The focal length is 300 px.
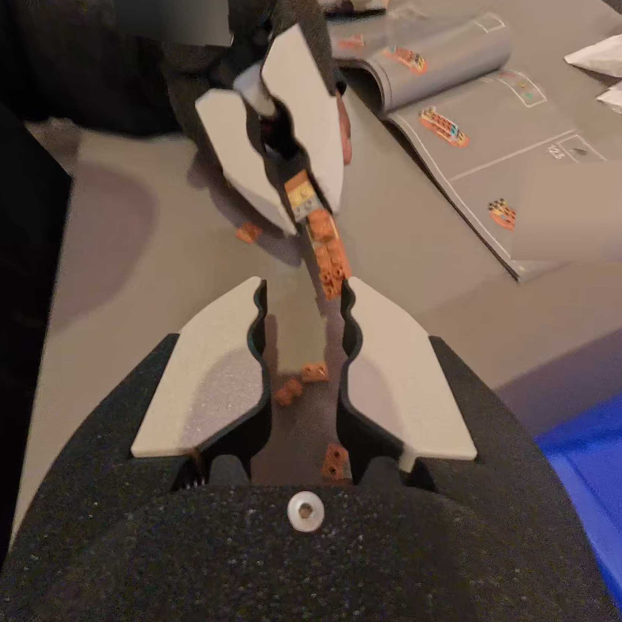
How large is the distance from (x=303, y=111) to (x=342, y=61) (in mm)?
188

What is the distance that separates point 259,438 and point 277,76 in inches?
6.75

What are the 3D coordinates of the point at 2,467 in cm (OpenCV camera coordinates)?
(-18.7, 9.4, 18.1)

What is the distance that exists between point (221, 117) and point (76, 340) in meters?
0.182

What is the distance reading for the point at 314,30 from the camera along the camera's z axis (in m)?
0.146

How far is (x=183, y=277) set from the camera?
0.228m

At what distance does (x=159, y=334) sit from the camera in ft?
0.694

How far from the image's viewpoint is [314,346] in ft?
0.656

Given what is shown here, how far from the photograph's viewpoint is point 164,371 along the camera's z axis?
7.9 centimetres

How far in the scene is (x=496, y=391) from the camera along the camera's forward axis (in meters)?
0.181

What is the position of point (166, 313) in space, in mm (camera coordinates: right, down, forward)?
(-106, 1, 217)

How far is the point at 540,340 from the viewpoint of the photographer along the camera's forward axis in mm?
190

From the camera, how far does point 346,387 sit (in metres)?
0.078

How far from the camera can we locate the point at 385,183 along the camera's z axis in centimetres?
24.7

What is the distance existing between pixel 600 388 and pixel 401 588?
0.662 feet

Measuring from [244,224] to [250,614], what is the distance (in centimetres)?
23.2

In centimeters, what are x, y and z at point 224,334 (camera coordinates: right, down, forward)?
(-2.7, 0.7, 9.3)
